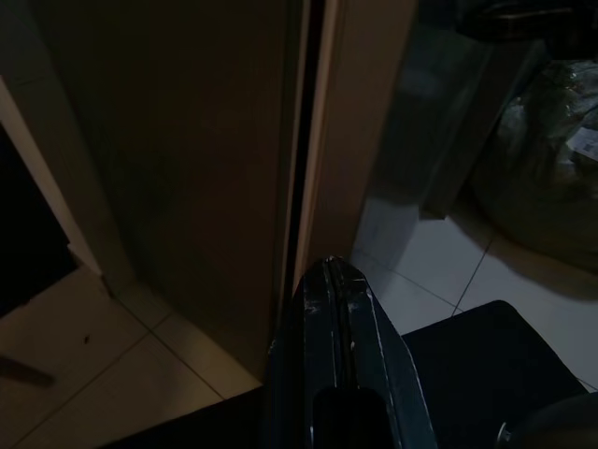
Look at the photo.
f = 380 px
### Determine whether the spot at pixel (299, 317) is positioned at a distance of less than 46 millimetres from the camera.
no

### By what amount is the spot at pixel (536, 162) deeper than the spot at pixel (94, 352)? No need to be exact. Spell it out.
one hundred seventy-five millimetres

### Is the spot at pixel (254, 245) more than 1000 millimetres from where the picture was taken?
no

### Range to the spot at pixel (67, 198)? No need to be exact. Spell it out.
seven hundred eighty-one millimetres

